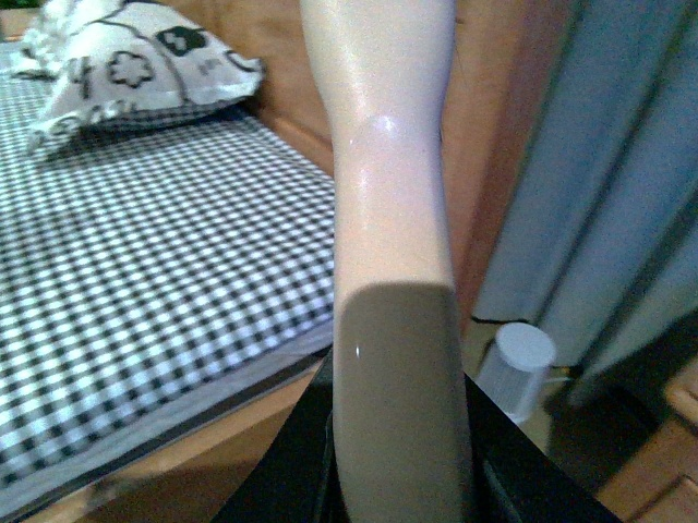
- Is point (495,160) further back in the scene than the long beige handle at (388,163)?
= yes
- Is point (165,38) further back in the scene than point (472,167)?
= yes
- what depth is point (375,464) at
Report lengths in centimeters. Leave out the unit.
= 6.7
